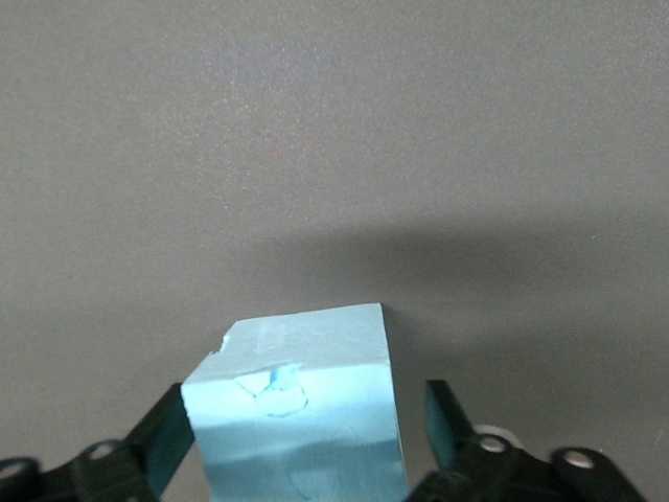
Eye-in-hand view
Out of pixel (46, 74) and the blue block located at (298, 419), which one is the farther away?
Pixel (46, 74).
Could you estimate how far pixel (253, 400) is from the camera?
Approximately 11.6 cm.
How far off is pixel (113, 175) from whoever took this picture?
Approximately 16.5 cm.
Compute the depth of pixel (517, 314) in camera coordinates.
Approximately 16.5 cm.
